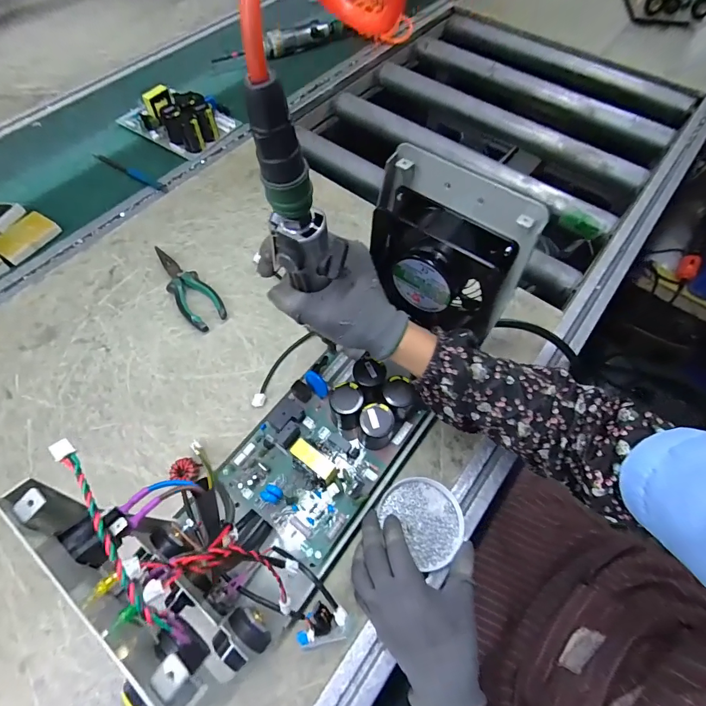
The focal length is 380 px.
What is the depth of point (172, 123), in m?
0.66
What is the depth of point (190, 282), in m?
0.52
